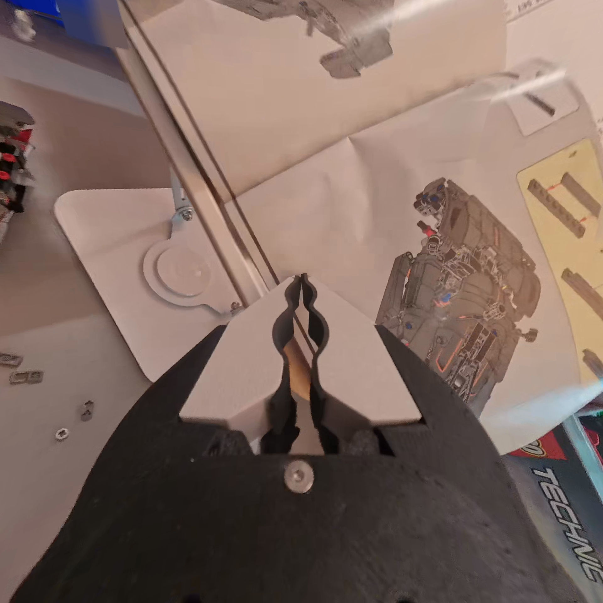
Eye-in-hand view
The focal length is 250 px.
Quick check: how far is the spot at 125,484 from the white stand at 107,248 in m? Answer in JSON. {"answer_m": 0.282}
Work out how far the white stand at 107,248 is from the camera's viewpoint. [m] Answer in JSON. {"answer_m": 0.261}
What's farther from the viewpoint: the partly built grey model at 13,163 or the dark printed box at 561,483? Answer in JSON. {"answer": "dark printed box"}
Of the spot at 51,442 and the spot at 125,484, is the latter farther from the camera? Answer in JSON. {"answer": false}
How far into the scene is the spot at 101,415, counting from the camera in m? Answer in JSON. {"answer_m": 0.220}
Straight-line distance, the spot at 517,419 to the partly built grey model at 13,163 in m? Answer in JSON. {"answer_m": 0.385}
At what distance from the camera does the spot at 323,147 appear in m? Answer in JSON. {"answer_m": 0.142}
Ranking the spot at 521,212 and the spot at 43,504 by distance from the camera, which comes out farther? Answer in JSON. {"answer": "spot at 43,504"}
